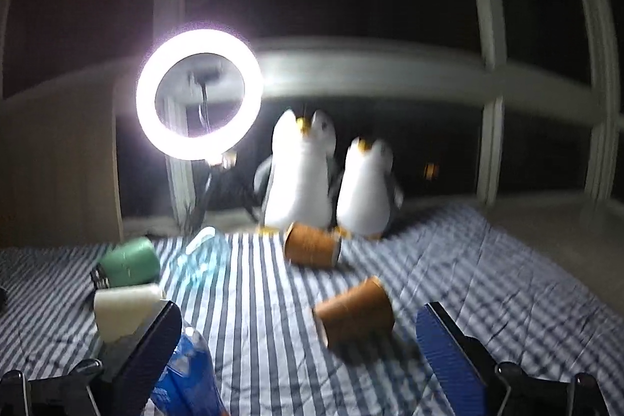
Q: What size is the orange cup seen at (361, 311) along its longest edge? (in mm)
A: It measures roughly 93 millimeters.
Q: what depth is the orange cup seen at (361, 311) at
(in mm)
A: Somewhere near 348 millimeters.
